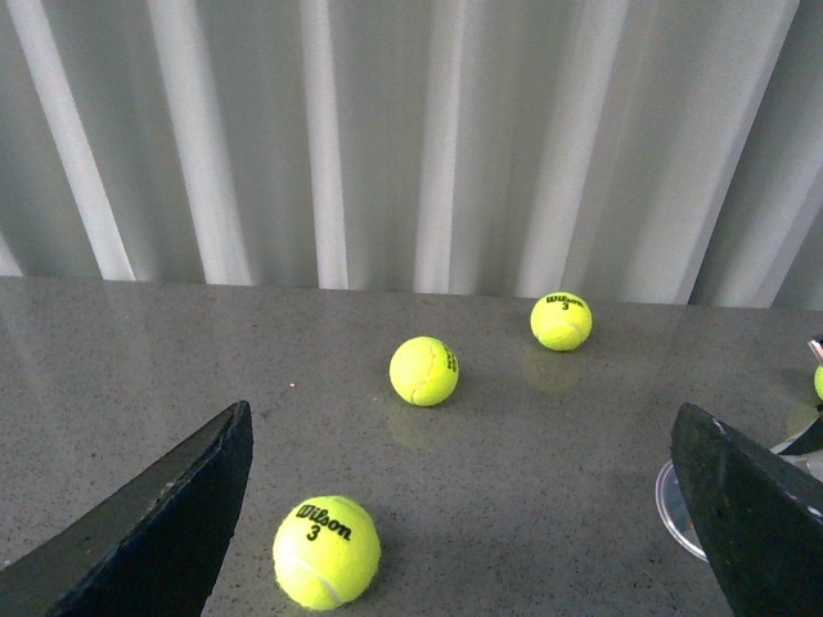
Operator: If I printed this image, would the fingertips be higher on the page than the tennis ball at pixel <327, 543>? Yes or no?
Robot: Yes.
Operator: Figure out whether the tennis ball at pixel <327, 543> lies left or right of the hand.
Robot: I'd say left.
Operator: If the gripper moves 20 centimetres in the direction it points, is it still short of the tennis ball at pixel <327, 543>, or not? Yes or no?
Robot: no
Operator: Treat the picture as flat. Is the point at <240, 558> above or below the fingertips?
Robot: In the picture, the point at <240, 558> is below the fingertips.
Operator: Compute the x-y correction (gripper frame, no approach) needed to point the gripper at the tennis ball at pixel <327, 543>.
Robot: It's 5.9 centimetres to the left and 20.4 centimetres down in the gripper's frame.
